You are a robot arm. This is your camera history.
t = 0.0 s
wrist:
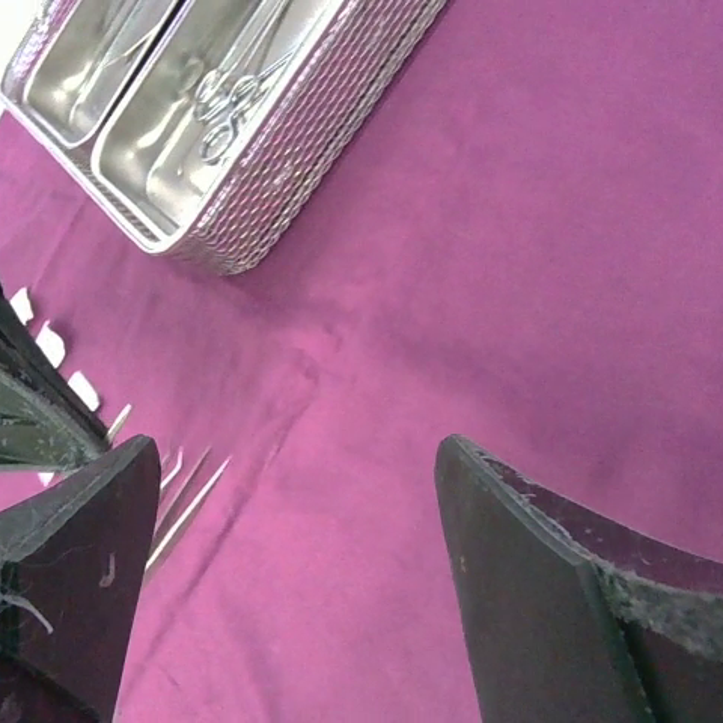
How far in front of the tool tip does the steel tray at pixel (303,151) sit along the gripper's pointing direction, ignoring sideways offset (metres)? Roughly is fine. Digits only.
0.24

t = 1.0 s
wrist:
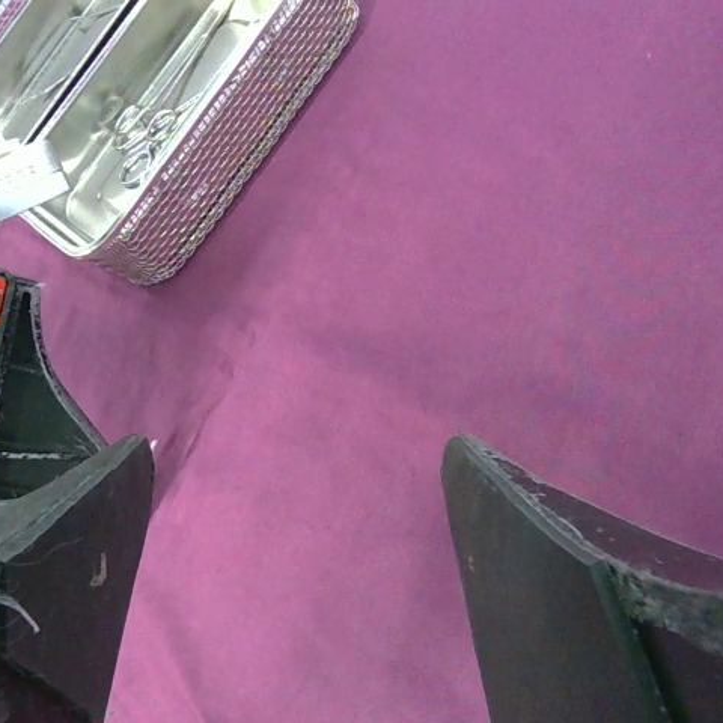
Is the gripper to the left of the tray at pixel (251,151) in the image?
no

